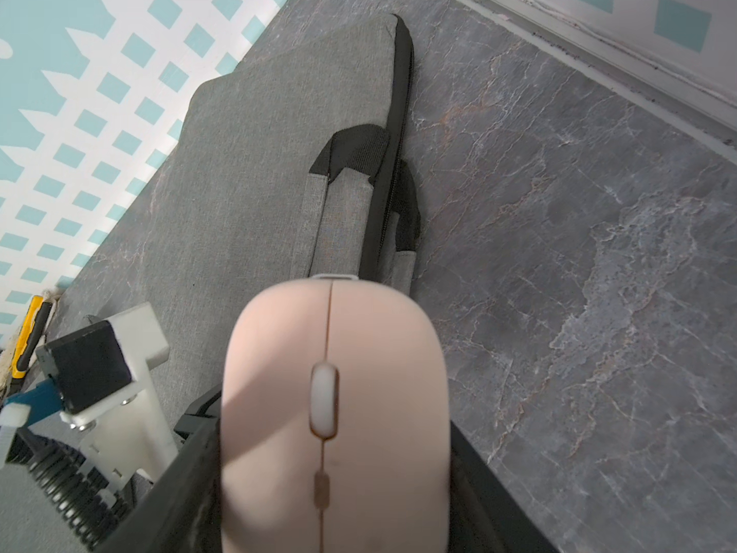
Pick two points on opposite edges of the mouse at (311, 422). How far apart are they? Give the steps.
True span: about 5.3 cm
Edge pixels: (220, 422), (449, 422)
Apparent span = 449 - 220 = 229 px
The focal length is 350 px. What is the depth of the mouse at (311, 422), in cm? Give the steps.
Depth = focal length * true span / apparent span = 350 * 5.3 / 229 = 8.1 cm
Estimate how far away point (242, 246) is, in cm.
31.7
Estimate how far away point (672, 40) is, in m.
0.20
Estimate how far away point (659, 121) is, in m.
0.19
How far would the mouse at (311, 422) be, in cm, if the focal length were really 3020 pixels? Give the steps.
Depth = focal length * true span / apparent span = 3020 * 5.3 / 229 = 69.9 cm
